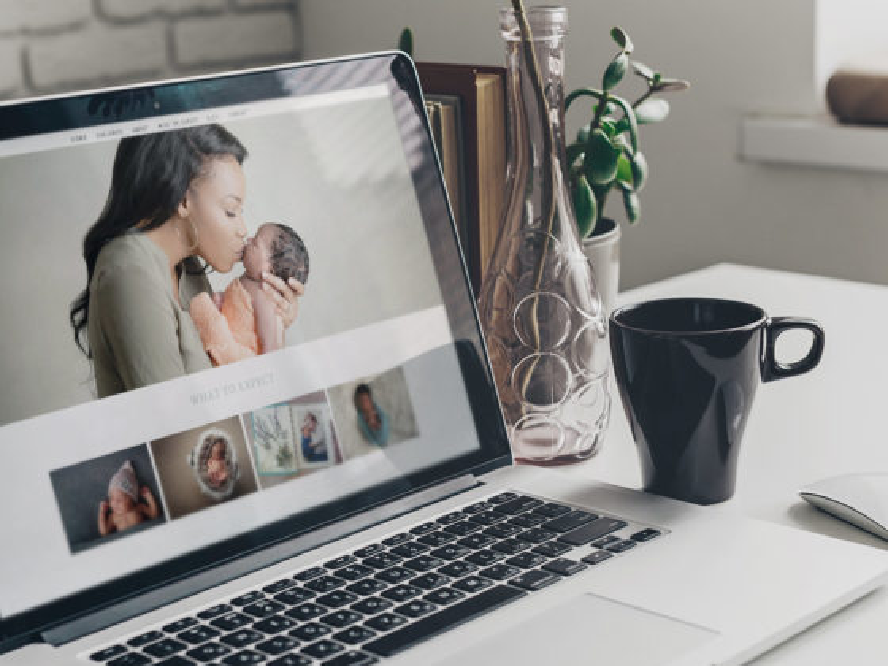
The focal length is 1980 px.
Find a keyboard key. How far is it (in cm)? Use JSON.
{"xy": [443, 620], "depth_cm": 89.2}
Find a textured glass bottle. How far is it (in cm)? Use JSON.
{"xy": [543, 268], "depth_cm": 112.6}
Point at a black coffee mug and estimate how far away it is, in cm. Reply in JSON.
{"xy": [696, 386], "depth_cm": 102.4}
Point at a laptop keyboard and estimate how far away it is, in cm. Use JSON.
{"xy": [370, 606], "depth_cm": 90.6}
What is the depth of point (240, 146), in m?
1.014
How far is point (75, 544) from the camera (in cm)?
91.6
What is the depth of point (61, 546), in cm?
91.1
